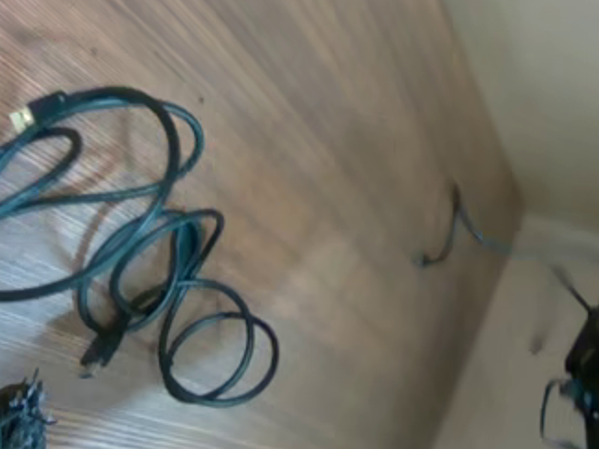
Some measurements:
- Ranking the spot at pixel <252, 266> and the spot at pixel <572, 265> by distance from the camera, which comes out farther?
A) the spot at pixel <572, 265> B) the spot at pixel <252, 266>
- A
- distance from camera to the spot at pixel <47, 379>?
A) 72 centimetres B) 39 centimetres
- B
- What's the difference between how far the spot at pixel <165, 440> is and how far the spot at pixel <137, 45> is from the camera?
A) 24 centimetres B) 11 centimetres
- B
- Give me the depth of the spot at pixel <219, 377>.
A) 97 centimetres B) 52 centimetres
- B
